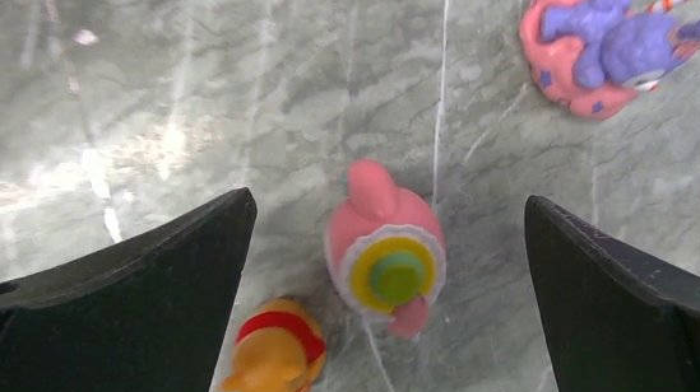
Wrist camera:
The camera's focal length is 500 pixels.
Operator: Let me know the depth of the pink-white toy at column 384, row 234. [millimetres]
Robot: 147 millimetres
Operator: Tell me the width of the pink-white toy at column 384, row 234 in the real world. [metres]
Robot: 0.040 metres
